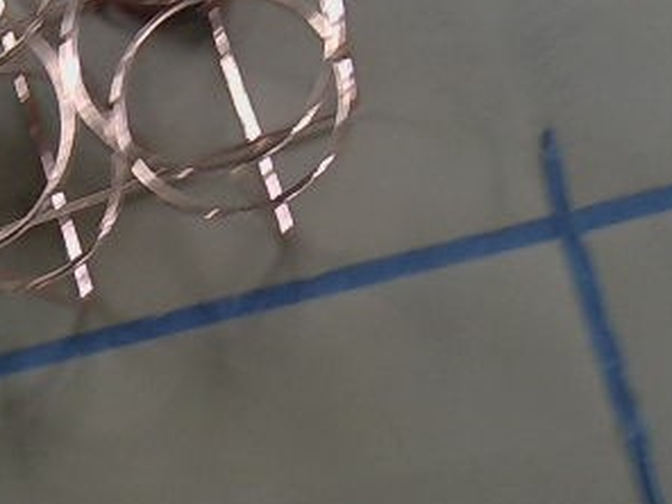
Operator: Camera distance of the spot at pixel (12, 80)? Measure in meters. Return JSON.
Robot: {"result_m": 0.451}
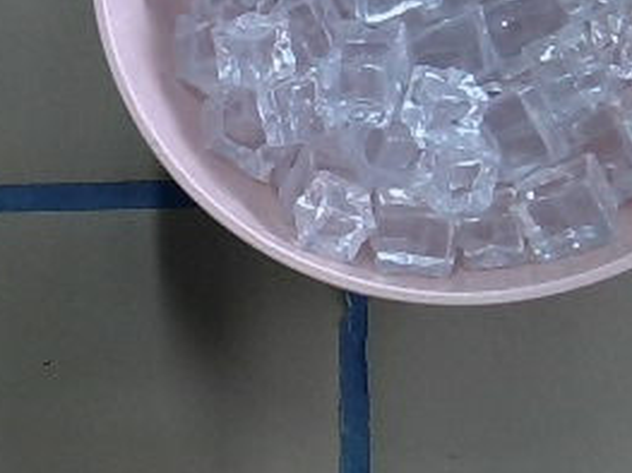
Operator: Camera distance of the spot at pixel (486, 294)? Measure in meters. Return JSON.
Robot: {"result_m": 0.301}
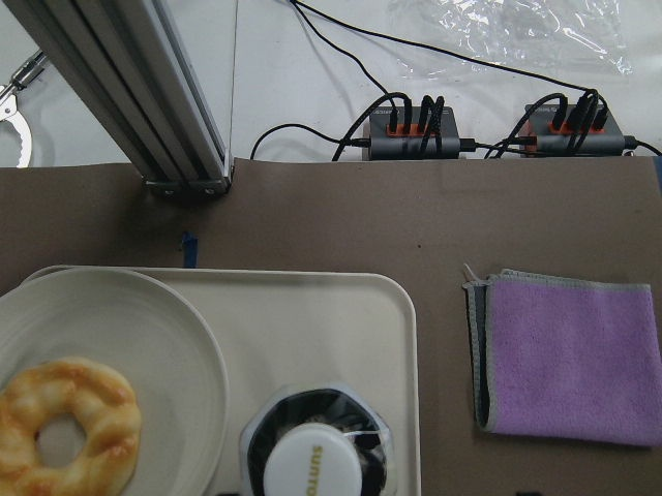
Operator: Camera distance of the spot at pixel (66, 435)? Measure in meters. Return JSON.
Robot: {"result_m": 0.326}
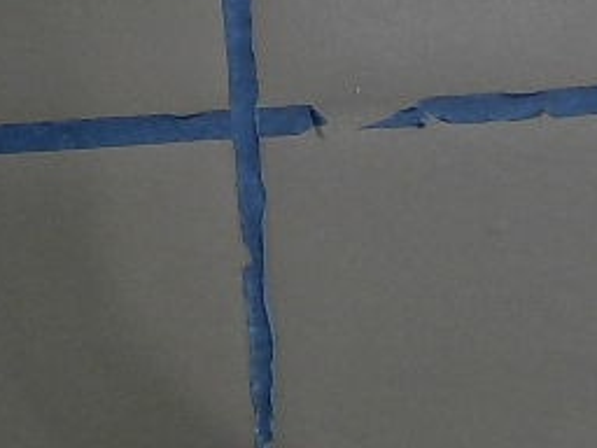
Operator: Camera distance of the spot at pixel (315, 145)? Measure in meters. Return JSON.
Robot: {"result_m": 0.360}
